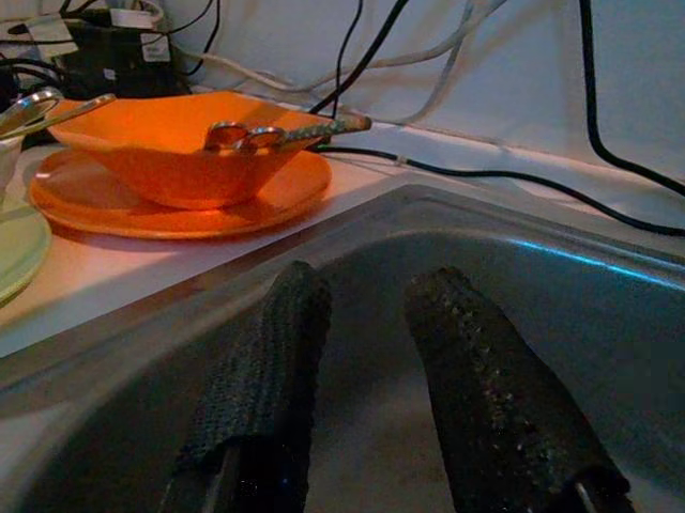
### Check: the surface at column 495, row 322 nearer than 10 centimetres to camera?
yes

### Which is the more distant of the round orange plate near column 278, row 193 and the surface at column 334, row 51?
the surface at column 334, row 51

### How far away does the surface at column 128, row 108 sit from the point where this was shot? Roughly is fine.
35 centimetres

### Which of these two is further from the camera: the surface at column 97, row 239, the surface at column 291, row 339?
the surface at column 97, row 239

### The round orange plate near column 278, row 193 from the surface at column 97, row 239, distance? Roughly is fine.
13 centimetres

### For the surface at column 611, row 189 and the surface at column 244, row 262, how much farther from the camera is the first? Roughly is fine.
8 centimetres

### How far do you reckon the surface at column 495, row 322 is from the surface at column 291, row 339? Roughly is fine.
4 centimetres

